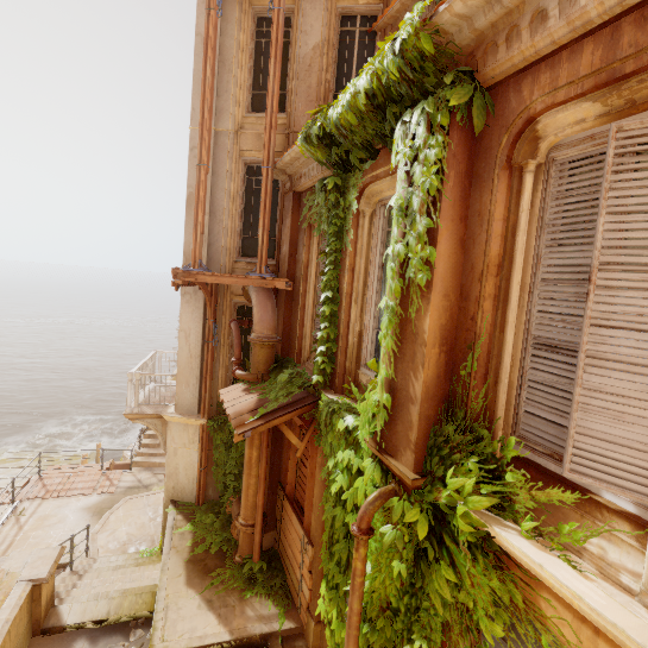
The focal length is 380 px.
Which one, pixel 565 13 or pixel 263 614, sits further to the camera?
pixel 263 614

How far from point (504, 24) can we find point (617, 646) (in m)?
4.68

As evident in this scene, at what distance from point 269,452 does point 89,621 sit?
170 inches

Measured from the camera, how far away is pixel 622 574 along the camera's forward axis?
2.66 metres

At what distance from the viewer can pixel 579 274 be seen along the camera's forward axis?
3.08 m

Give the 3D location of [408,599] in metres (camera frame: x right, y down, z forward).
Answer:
(0.90, 2.93, 4.16)

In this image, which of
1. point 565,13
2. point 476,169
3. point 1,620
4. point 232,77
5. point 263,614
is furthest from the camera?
point 232,77

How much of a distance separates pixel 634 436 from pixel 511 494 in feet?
3.54

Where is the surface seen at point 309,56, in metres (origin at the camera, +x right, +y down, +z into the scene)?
(-0.36, -6.75, 9.36)

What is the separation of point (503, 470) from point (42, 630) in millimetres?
8515

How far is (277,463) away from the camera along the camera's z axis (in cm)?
913

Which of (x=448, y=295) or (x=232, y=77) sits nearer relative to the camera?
(x=448, y=295)

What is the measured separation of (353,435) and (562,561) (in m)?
2.67

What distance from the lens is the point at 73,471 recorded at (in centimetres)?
1584

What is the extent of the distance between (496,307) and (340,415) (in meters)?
2.88

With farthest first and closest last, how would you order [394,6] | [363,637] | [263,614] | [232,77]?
[232,77] > [394,6] > [263,614] > [363,637]

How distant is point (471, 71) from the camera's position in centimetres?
357

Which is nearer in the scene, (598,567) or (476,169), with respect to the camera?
(598,567)

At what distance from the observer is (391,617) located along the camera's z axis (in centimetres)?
436

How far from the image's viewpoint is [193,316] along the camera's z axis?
1033 centimetres

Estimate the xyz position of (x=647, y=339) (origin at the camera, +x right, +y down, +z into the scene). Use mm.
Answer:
(2155, 99, 2557)

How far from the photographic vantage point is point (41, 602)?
22.3 ft

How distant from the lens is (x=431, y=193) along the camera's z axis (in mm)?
3716
